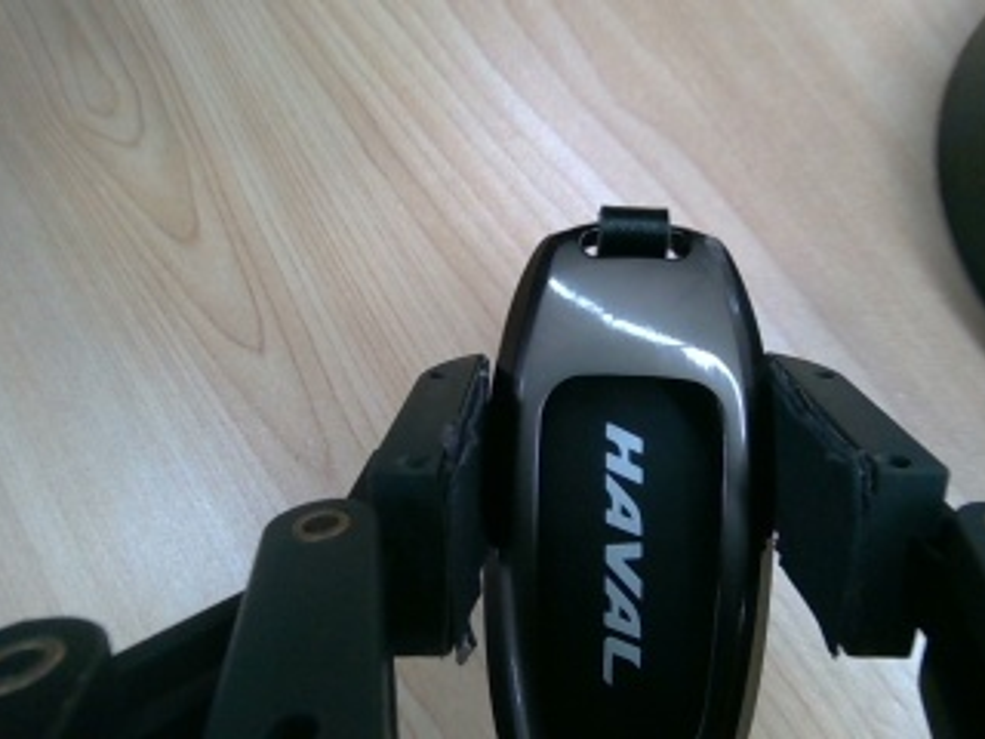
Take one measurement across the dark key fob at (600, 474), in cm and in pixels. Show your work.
Actual span ≈ 3.5 cm
Opposite edges: (490, 474), (758, 474)
Span in pixels = 758 − 490 = 268 px
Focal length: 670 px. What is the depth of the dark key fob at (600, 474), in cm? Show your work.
Depth = focal length × actual span / span in pixels = 670 × 3.5 / 268 = 8.8 cm
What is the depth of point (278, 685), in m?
0.048
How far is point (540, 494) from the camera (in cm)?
8.5
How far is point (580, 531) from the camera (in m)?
0.084
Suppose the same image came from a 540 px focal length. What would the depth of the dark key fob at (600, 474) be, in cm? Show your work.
Depth = focal length × actual span / span in pixels = 540 × 3.5 / 268 = 7.1 cm
